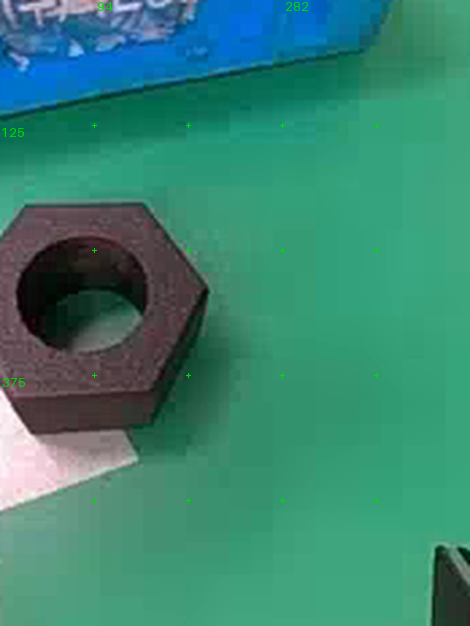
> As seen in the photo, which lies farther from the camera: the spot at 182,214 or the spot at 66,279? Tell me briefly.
That would be the spot at 182,214.
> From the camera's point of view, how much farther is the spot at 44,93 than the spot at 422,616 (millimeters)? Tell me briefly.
Just about 59 millimeters.
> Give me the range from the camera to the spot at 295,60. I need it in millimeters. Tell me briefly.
The spot at 295,60 sits about 362 millimeters away.
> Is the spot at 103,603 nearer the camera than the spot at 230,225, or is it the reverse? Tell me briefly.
Going with the spot at 103,603.
